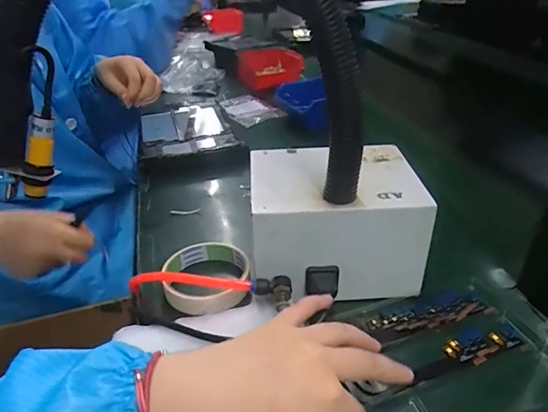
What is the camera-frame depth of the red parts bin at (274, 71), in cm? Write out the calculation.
Edge pixels: (237, 72), (304, 64)
Actual size across the line of sight ≈ 16.6 cm
Apparent size = √((304 - 237)² + (72 - 64)²) = 67 px
Focal length ≈ 430 px
Depth = focal length · actual size / apparent size = 430 · 16.6 / 67 = 106.5 cm
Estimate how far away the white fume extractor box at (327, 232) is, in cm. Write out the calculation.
Edge pixels: (250, 210), (437, 210)
Actual size across the line of sight ≈ 18.6 cm
Apparent size = 437 - 250 = 187 px
Depth = focal length · actual size / apparent size = 430 · 18.6 / 187 = 42.8 cm
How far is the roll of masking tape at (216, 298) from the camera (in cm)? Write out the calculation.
Edge pixels: (161, 270), (250, 270)
Actual size across the line of sight ≈ 8.8 cm
Apparent size = 250 - 161 = 89 px
Depth = focal length · actual size / apparent size = 430 · 8.8 / 89 = 42.5 cm
